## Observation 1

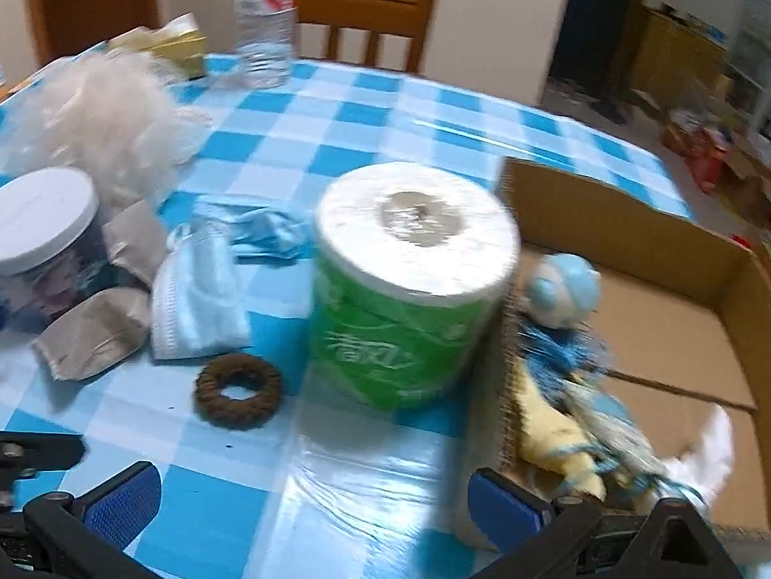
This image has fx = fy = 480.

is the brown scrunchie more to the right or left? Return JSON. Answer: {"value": "left"}
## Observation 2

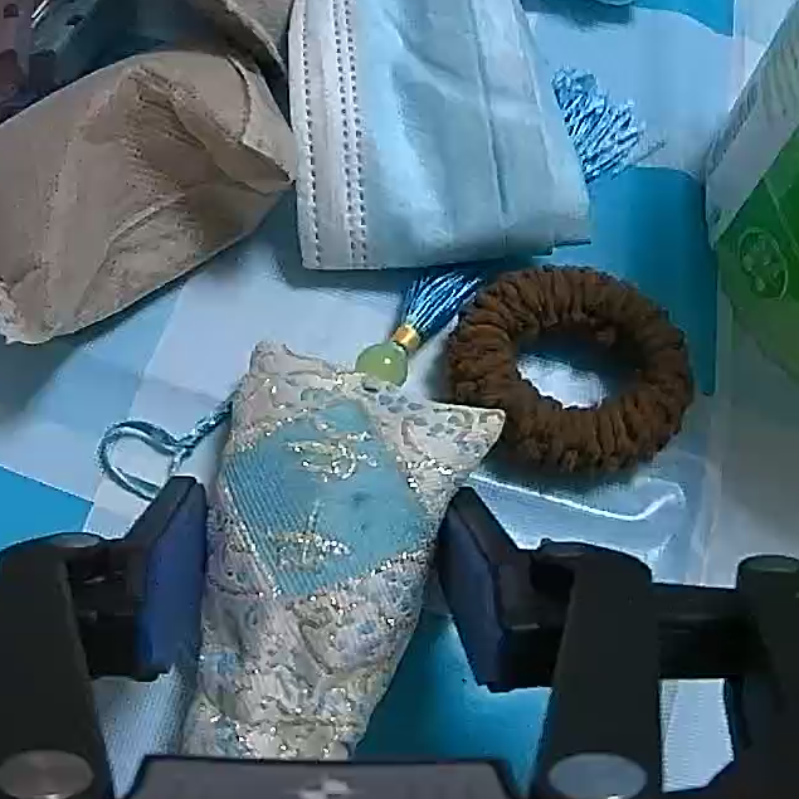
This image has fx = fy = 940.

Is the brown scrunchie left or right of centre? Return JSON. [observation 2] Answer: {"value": "right"}
